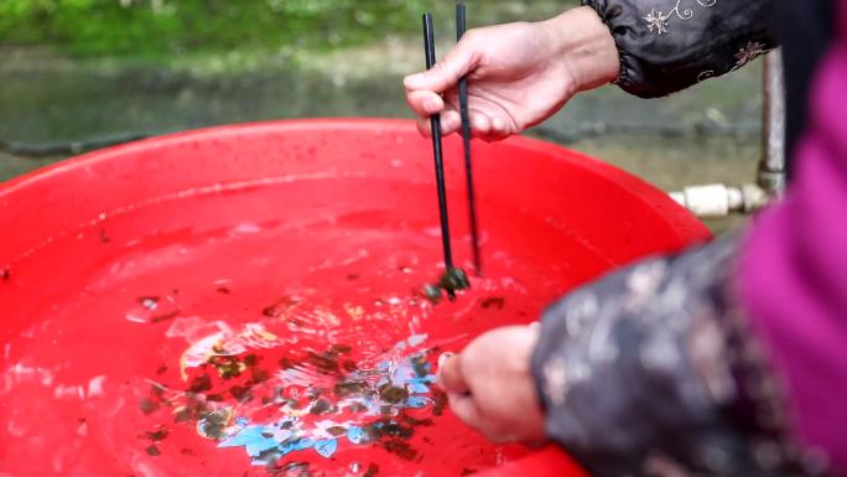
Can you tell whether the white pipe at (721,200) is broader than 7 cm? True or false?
false
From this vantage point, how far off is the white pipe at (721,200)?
approximately 159.2 cm
